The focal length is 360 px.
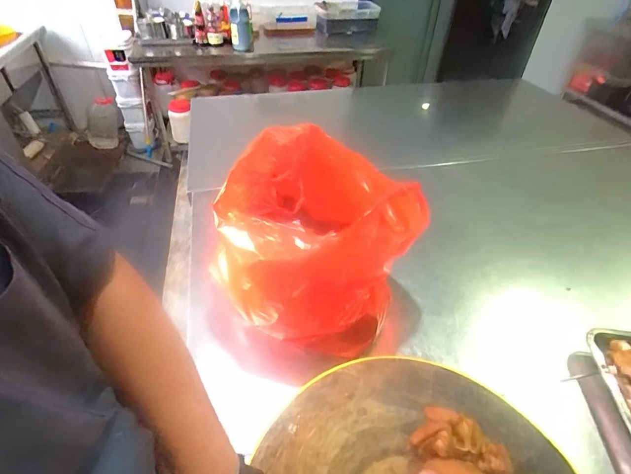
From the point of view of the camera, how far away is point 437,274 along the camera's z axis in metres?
0.91

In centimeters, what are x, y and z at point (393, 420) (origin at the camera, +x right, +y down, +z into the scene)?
(12.0, 28.5, 56.5)

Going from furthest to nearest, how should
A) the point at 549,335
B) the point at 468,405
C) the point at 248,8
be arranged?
the point at 248,8
the point at 549,335
the point at 468,405

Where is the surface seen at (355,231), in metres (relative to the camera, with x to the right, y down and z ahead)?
(0.064, -0.008, 0.579)

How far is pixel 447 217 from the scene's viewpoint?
1029 mm

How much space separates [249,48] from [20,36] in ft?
4.38

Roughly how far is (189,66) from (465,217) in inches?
87.58

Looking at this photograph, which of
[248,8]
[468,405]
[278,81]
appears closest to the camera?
[468,405]

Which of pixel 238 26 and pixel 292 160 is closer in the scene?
pixel 292 160

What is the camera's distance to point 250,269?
63.6 cm

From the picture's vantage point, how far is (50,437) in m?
0.23

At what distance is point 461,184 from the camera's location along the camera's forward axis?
1.14 m

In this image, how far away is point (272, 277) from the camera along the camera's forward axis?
0.62 m

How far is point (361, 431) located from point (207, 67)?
252.3 cm

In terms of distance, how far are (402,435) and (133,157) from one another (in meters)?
2.64

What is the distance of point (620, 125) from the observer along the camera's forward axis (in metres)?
1.74

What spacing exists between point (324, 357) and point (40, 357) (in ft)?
1.89

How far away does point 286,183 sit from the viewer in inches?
32.59

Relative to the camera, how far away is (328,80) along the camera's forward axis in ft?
8.61

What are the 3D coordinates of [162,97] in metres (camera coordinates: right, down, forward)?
(-1.002, -0.918, 2.395)

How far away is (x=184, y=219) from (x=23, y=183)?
6.647ft

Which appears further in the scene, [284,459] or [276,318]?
[276,318]

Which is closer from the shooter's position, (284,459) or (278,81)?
(284,459)
